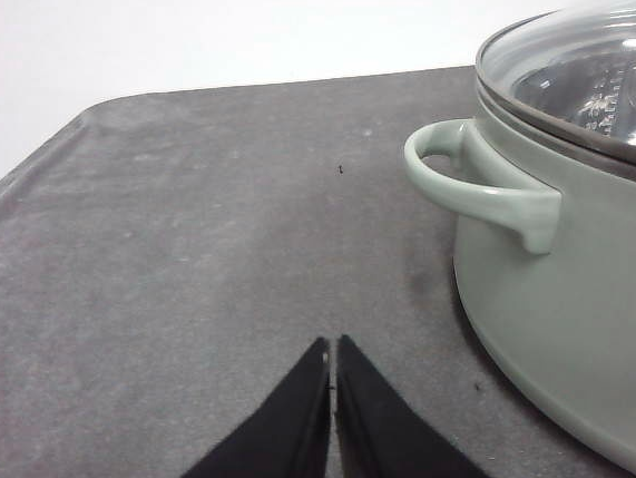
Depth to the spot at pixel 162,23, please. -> 68.8cm
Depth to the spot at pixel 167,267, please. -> 37.6cm
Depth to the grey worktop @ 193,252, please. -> 39.0cm
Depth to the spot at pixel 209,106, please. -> 68.7cm
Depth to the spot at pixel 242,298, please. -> 33.8cm
